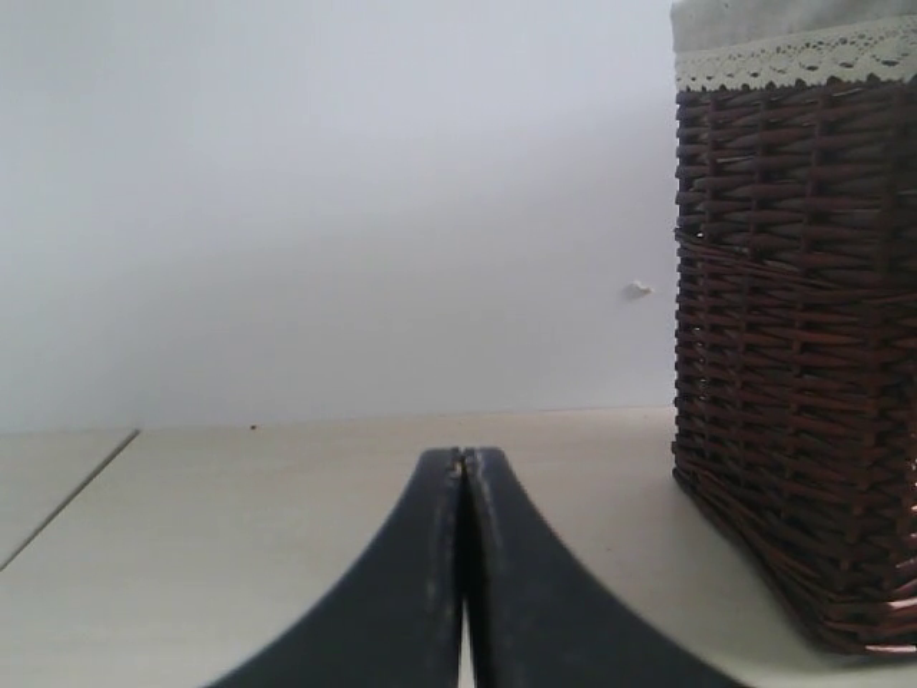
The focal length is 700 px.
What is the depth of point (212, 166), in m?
0.647
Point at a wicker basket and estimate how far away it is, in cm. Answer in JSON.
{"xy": [797, 232], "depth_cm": 36.7}
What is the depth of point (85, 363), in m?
0.708
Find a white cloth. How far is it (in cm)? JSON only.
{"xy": [734, 43], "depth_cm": 40.0}
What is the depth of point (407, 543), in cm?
8.5
